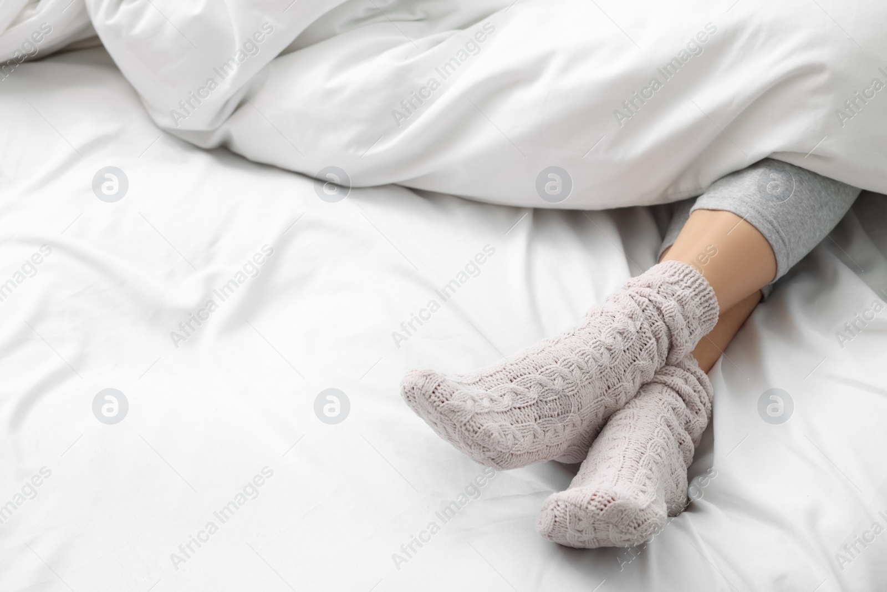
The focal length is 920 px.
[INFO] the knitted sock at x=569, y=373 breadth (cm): 9.9
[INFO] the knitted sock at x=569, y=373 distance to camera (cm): 89.8
